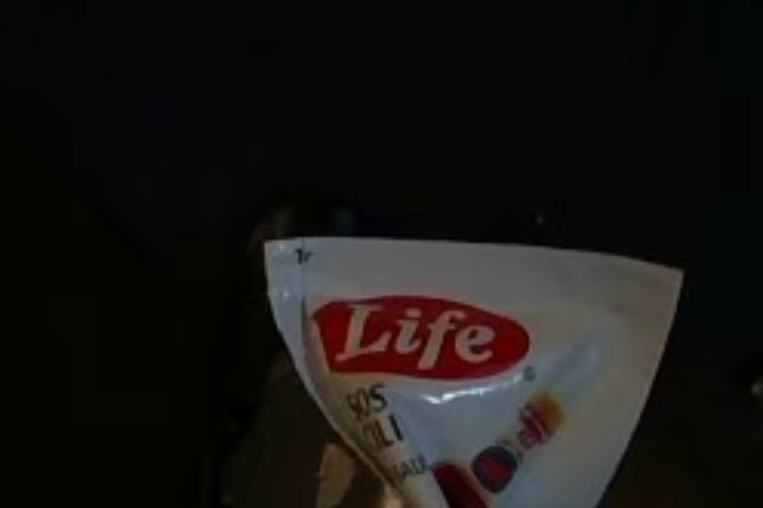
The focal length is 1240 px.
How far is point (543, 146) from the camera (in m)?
0.578
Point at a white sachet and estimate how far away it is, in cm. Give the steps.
Position in the image: (459, 364)
Opposite edges: (272, 313), (632, 431)
Apparent size = √((632 − 272)² + (431 − 313)²) = 379 px
Real size ≈ 3.9 cm
Depth = focal length × real size ÷ apparent size = 1240 × 3.9 ÷ 379 = 12.8 cm
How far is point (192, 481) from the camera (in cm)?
57.0
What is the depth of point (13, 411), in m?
0.556
